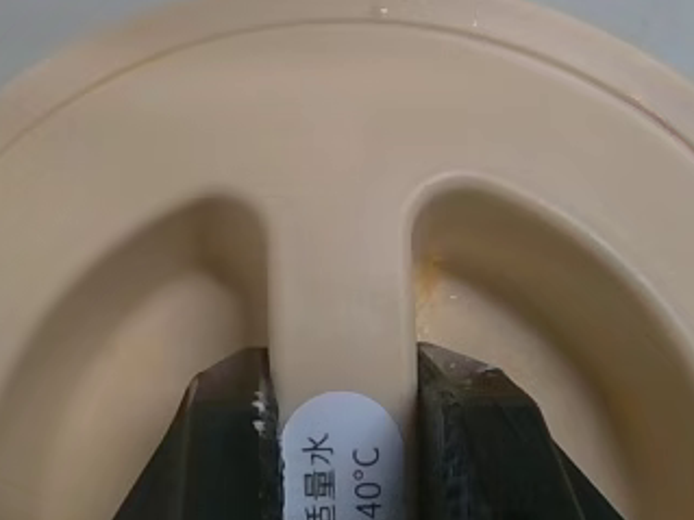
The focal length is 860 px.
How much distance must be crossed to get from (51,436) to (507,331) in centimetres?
5.8

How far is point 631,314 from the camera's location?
103mm

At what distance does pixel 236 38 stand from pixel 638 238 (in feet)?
0.175

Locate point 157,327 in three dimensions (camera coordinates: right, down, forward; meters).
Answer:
(-0.024, 0.009, 0.107)

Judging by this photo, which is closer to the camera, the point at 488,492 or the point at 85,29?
the point at 488,492

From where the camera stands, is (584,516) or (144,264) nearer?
(584,516)

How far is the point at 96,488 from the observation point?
0.328 feet

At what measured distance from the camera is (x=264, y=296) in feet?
0.331

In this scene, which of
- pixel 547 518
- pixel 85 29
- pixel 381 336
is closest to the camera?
pixel 547 518

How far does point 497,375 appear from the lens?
0.289 ft

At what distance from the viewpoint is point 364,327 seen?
3.65 inches

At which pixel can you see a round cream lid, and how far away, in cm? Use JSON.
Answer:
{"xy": [349, 325], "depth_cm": 9.3}

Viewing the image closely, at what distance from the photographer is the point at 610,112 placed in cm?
11.0

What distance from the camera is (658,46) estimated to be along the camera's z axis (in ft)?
0.373

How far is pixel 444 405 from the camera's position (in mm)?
80

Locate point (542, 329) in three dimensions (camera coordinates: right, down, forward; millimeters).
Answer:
(24, 9, 110)
